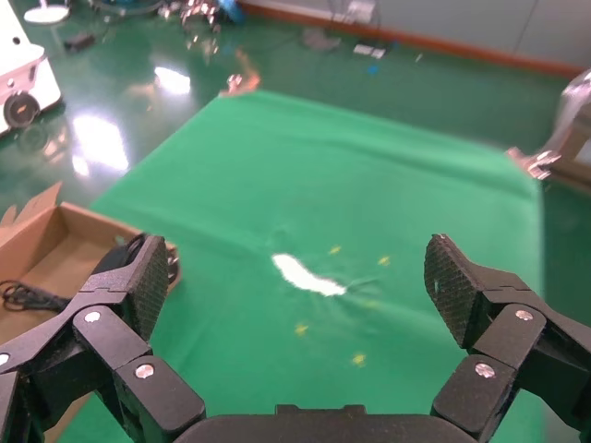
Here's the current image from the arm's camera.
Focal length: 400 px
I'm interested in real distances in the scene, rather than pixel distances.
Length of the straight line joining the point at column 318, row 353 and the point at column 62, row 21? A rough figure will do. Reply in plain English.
About 358 centimetres apart.
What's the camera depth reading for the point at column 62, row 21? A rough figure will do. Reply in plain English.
Estimated at 300 centimetres.
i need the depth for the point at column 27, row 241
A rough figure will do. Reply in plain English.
The point at column 27, row 241 sits about 46 centimetres away.
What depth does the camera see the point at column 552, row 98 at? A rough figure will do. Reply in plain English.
Somewhere near 247 centimetres.
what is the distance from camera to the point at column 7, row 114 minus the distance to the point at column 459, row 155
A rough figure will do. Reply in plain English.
Roughly 120 centimetres farther from the camera.
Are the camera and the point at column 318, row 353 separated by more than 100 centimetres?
No
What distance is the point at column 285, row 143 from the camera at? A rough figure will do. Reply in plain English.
It's about 69 centimetres away.
